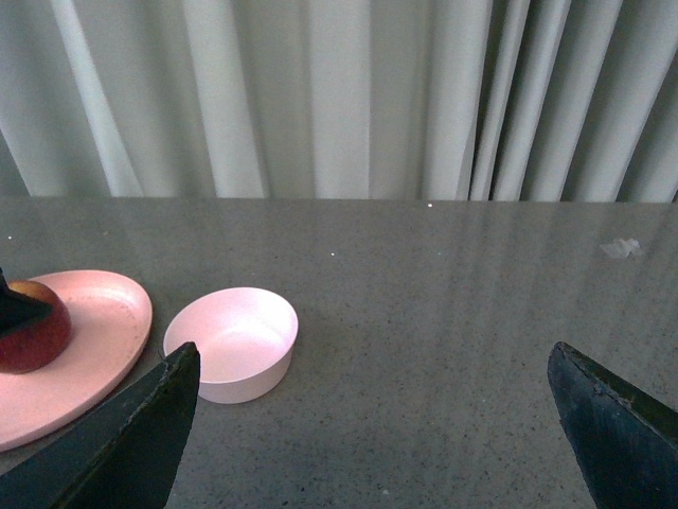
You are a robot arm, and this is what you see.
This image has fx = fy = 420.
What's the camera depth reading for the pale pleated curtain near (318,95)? Around 24.8 inches
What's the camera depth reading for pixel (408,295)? Around 19.7 inches
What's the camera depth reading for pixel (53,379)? Around 15.4 inches
